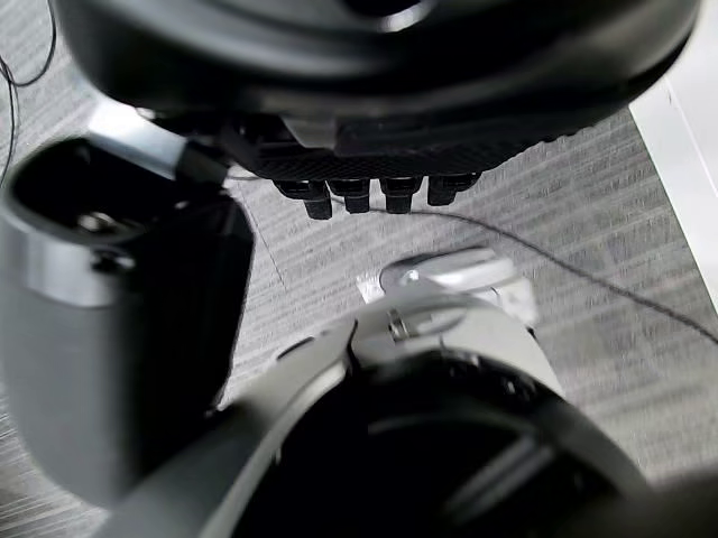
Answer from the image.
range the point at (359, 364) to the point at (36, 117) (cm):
100
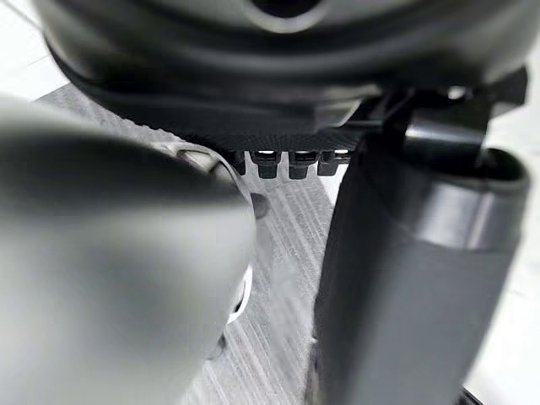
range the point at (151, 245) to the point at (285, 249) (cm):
54
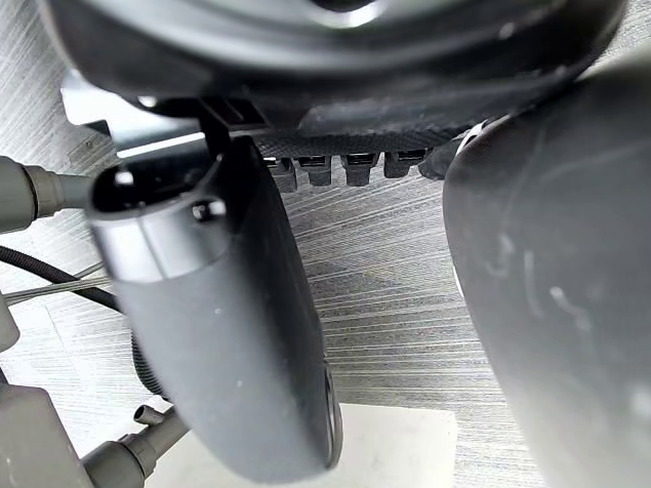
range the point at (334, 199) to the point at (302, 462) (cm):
64
